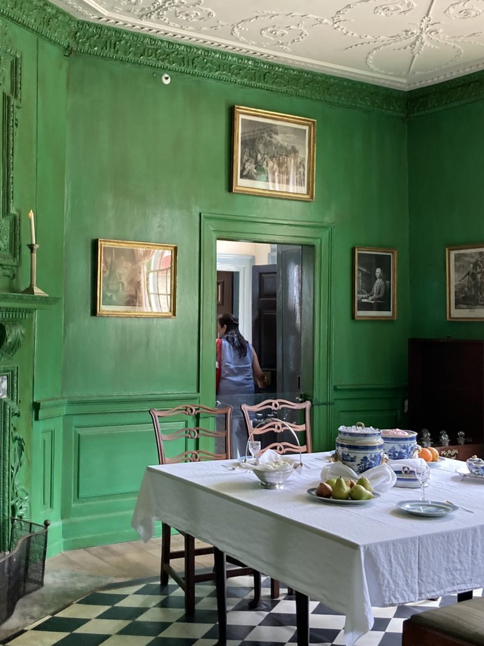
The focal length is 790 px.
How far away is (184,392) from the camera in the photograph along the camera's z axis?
575cm

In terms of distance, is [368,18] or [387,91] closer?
[368,18]

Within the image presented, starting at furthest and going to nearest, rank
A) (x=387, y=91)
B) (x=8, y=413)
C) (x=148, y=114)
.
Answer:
(x=387, y=91) → (x=148, y=114) → (x=8, y=413)

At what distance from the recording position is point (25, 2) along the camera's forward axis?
4.69 metres

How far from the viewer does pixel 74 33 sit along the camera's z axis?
5.19m

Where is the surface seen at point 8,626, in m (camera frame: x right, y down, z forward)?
(-1.15, 1.50, 3.86)

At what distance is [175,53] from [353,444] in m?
3.42

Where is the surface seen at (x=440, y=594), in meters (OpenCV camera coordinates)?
(0.69, 0.94, 2.78)

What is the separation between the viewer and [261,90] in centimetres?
614

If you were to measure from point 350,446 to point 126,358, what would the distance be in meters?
2.38

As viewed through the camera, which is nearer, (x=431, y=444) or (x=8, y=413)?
(x=8, y=413)

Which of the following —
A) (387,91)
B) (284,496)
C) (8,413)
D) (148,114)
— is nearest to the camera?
(284,496)

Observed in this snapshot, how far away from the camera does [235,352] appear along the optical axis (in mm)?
6826

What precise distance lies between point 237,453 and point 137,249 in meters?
2.07

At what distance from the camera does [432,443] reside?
20.9 ft

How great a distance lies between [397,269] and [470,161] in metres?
1.07

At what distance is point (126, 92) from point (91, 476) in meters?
2.68

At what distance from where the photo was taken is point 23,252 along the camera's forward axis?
4744 millimetres

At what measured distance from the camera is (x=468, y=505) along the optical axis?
313cm

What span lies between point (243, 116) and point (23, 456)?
3.00m

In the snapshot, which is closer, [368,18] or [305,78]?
[368,18]

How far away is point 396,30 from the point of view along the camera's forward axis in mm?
5507

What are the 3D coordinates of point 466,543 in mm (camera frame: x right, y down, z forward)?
(793, 777, 2839)
